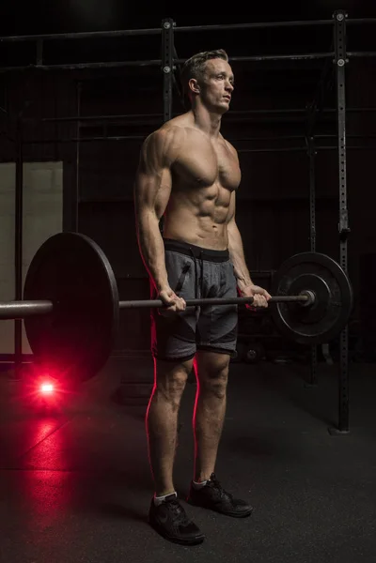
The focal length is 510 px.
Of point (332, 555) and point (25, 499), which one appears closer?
point (332, 555)

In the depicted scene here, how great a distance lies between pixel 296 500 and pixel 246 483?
0.23 meters

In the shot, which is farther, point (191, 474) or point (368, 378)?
point (368, 378)

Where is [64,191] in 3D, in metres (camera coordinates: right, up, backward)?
(-1.36, 0.99, -5.59)

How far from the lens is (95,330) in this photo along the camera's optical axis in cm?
119

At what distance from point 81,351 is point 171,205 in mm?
675

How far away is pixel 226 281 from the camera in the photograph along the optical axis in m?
1.77

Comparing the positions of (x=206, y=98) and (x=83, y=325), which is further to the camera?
(x=206, y=98)

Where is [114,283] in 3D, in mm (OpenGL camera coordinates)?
(-171, -5, -1171)

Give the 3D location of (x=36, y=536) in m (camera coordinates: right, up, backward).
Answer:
(-0.47, -0.79, -1.58)

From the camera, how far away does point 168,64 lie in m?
2.86

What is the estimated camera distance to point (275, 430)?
2.81 meters

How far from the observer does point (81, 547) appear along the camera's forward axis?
4.95 feet

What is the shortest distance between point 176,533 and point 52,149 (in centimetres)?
475

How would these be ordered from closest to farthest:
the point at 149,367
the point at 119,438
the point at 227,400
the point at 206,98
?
1. the point at 206,98
2. the point at 119,438
3. the point at 227,400
4. the point at 149,367

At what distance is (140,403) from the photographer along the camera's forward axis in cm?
340

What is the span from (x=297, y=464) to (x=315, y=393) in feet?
5.14

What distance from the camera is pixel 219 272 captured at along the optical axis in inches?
68.6

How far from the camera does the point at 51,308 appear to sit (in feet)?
4.02

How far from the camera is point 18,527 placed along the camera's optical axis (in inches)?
64.4

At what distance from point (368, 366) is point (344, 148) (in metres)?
2.89

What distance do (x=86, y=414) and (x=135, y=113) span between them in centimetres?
390

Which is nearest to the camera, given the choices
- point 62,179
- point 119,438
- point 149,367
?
point 119,438
